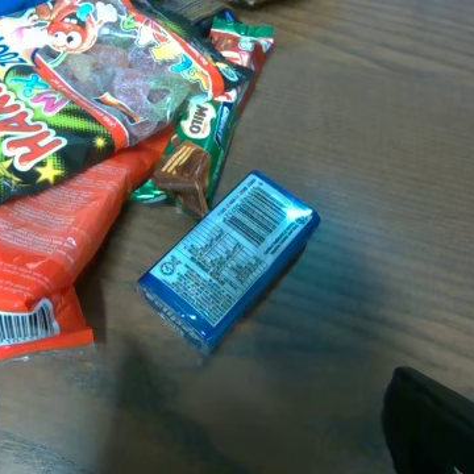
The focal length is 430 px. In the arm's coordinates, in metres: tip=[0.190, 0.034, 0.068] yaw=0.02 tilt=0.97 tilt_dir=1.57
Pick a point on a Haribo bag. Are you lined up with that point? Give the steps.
Haribo bag: at (42, 90)
Spot straight below the gripper: (175, 425)
Offset right in the image ≈ -0.065 m
Offset up in the image ≈ 0.141 m
Image right, in the arm's axes = (cos(yaw), sin(yaw)) = (cos(0.02), sin(0.02)) = (1.000, 0.020)
Image up, in the arm's axes = (-sin(yaw), cos(yaw)) = (-0.020, 1.000)
Move = offset right * image right + offset up * image up = -0.065 * (1.000, 0.020) + 0.141 * (-0.020, 1.000) = (-0.068, 0.140) m
New position = tip + move = (0.190, 0.034) + (-0.068, 0.140) = (0.122, 0.174) m
Distance to move = sqrt((-0.068)^2 + 0.140^2) = 0.156 m
Lined up (within 0.02 m)? 0.156 >= 0.02, so no
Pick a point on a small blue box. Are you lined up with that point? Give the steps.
Small blue box: at (212, 275)
Spot straight below the gripper: (175, 425)
Offset right in the image ≈ 0.014 m
Offset up in the image ≈ 0.053 m
Image right, in the arm's axes = (cos(yaw), sin(yaw)) = (cos(0.02), sin(0.02)) = (1.000, 0.020)
Image up, in the arm's axes = (-sin(yaw), cos(yaw)) = (-0.020, 1.000)
Move = offset right * image right + offset up * image up = 0.014 * (1.000, 0.020) + 0.053 * (-0.020, 1.000) = (0.013, 0.053) m
New position = tip + move = (0.190, 0.034) + (0.013, 0.053) = (0.203, 0.087) m
Distance to move = sqrt(0.013^2 + 0.053^2) = 0.055 m
Lined up (within 0.02 m)? 0.055 >= 0.02, so no
